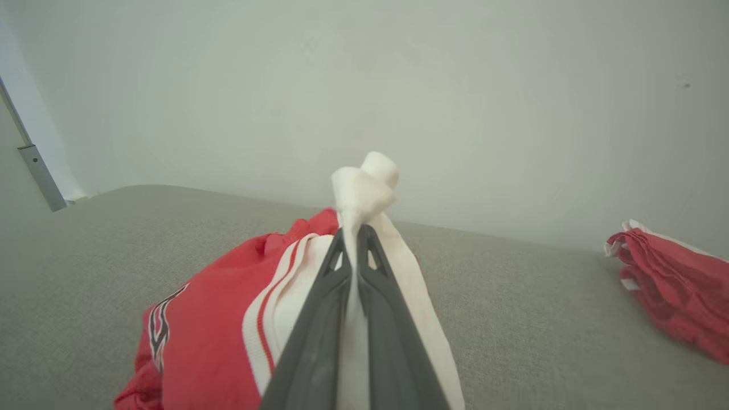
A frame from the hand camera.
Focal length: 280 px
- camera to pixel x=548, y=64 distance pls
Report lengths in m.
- It's about 0.395 m away.
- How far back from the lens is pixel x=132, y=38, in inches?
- I'd estimate 23.5 in.
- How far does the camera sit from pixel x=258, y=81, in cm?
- Depth: 54.7 cm.
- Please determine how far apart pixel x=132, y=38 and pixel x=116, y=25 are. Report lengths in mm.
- My estimate is 52 mm.
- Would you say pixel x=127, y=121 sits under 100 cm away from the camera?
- Yes
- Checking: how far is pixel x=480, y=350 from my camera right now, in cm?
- The camera is 21.9 cm from pixel x=480, y=350.
